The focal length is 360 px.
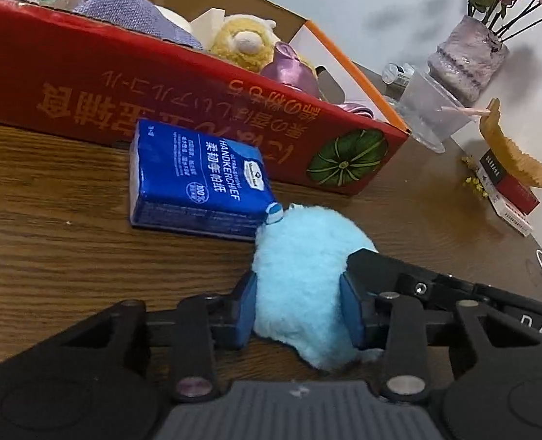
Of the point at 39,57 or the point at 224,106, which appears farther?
the point at 224,106

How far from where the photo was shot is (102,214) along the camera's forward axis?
159mm

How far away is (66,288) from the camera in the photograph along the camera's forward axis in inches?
5.00

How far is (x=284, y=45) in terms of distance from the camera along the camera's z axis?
0.215m

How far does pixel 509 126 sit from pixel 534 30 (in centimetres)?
23.8

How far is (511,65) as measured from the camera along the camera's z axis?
2.009ft

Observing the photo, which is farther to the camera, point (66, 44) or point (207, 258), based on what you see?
point (207, 258)

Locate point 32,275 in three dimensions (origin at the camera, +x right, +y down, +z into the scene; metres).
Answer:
(-0.095, 0.024, 0.121)

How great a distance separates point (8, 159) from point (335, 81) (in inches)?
11.16

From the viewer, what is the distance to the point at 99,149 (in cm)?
18.3

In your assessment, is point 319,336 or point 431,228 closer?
point 319,336

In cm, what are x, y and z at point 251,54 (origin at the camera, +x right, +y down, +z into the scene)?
(-1.9, -13.9, 28.5)

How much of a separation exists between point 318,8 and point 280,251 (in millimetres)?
1230

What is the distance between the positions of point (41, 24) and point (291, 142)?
0.517 feet

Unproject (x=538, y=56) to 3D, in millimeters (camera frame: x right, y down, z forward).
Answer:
(564, -339, 556)

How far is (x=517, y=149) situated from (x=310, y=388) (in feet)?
2.483

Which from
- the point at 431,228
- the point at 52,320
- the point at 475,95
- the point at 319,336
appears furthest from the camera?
the point at 475,95

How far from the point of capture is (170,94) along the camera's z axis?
17.0 cm

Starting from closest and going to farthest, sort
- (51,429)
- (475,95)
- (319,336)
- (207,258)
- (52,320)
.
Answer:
1. (51,429)
2. (52,320)
3. (319,336)
4. (207,258)
5. (475,95)

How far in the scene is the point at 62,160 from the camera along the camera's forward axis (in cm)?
16.3

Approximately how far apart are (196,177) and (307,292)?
0.248 feet

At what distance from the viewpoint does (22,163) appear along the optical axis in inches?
5.81

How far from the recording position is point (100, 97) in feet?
0.524
